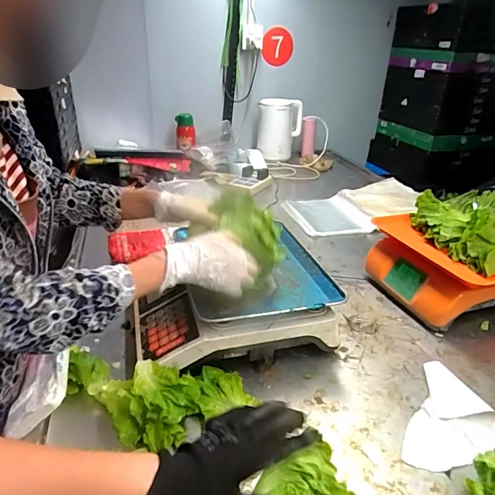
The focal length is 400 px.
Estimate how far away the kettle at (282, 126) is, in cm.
166.4
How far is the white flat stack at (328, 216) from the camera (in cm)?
119.9
